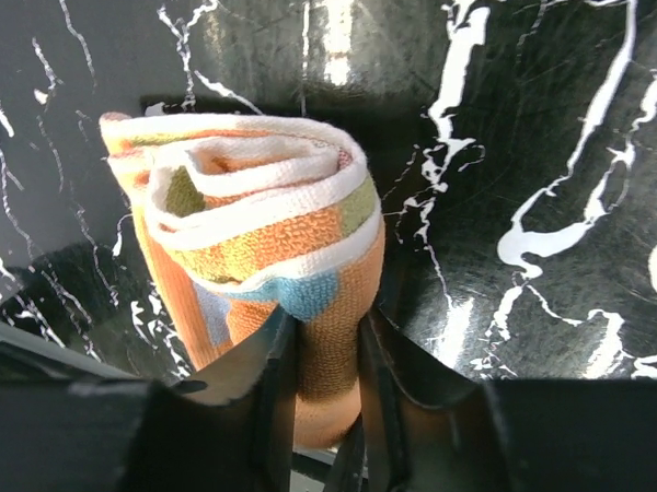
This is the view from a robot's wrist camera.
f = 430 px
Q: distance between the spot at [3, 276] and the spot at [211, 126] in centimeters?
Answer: Around 24.2 cm.
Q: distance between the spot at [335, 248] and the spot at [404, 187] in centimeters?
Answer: Around 3.9 cm.
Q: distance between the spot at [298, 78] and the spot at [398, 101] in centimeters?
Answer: Around 3.0 cm.
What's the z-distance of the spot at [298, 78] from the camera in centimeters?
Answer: Around 12.6 cm.
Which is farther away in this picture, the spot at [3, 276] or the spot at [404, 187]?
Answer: The spot at [3, 276].
